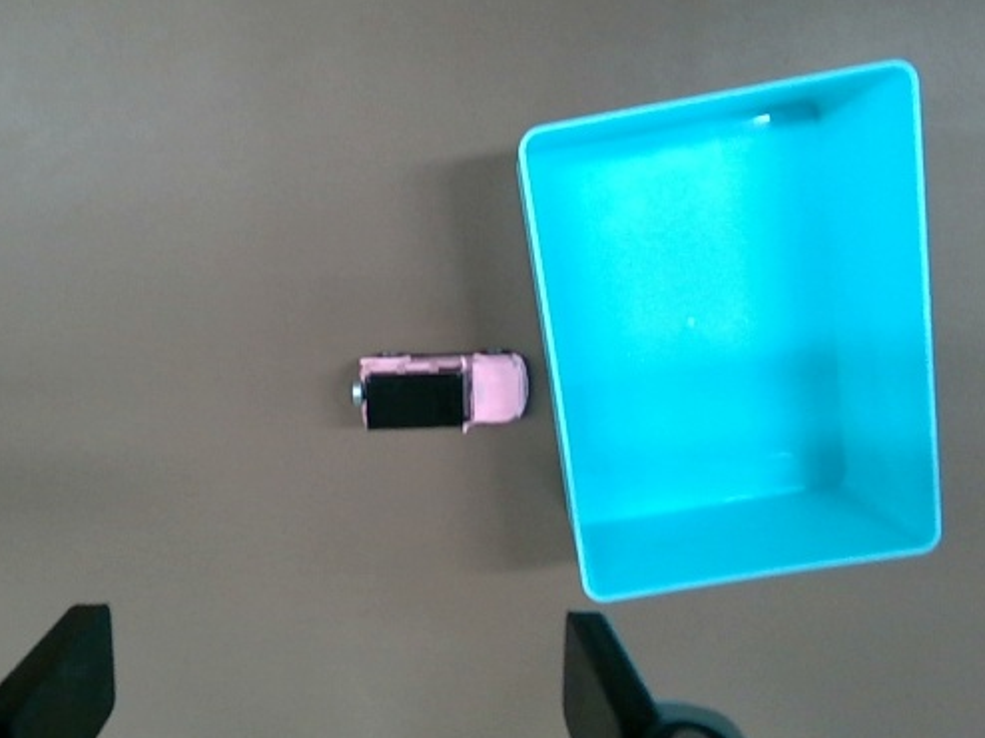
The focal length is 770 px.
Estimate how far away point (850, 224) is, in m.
0.530
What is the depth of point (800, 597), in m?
0.628
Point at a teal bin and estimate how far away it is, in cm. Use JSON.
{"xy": [730, 242], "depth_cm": 57.5}
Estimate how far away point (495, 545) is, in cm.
63.3
